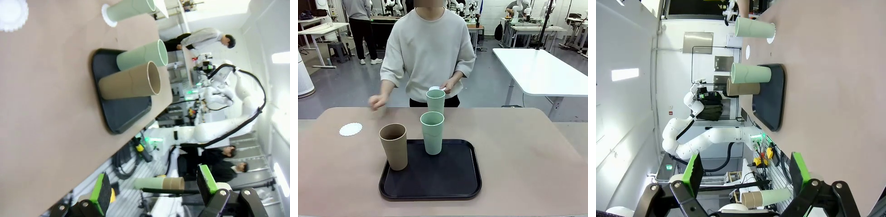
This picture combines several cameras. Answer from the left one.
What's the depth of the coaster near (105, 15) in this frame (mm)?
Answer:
500 mm
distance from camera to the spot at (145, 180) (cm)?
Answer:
79.5 cm
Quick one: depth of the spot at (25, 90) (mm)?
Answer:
250 mm
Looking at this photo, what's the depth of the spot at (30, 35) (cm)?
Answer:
25.4 cm
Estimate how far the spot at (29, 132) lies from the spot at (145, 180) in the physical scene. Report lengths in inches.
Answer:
26.2 in
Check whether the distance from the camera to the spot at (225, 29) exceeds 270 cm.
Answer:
yes
